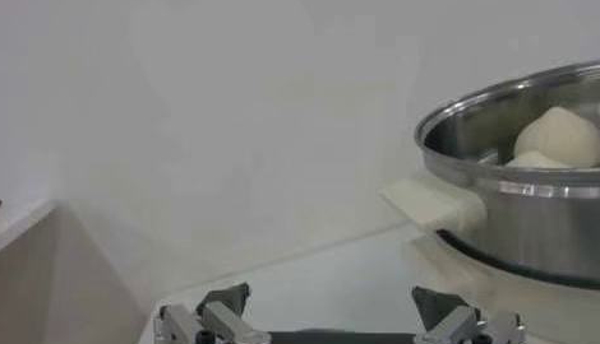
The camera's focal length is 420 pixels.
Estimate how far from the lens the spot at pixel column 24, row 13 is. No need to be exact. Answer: About 22 inches from the camera.
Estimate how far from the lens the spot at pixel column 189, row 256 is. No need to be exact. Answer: About 26 inches from the camera.
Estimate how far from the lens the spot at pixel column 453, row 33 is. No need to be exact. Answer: About 23 inches from the camera.
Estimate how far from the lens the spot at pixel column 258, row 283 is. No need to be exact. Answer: About 25 inches from the camera.
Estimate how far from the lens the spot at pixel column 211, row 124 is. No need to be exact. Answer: About 24 inches from the camera.
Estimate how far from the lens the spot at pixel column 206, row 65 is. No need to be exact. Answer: About 23 inches from the camera.
